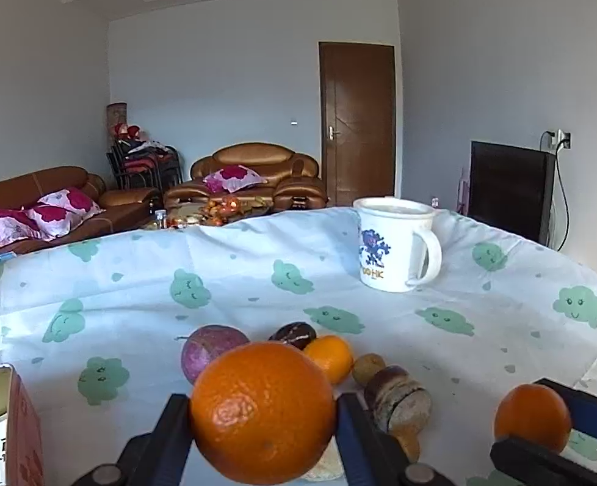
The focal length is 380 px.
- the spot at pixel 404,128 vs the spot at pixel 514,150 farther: spot at pixel 404,128
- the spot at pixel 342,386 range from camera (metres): 0.26
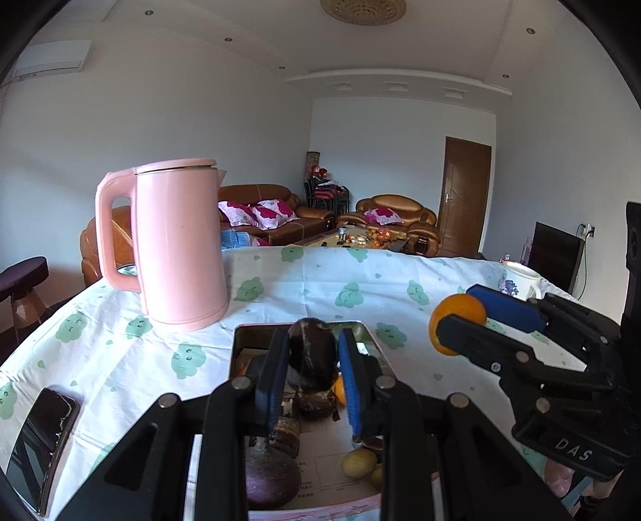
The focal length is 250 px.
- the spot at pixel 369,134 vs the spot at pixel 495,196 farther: spot at pixel 369,134
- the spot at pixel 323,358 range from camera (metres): 0.11
